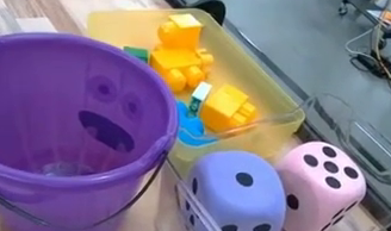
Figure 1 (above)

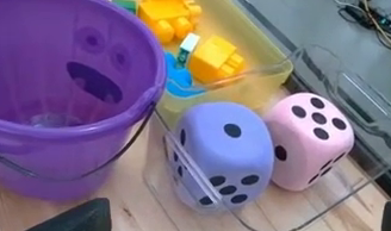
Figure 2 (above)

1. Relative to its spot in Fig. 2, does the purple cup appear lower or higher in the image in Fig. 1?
lower
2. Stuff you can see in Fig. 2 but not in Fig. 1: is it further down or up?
down
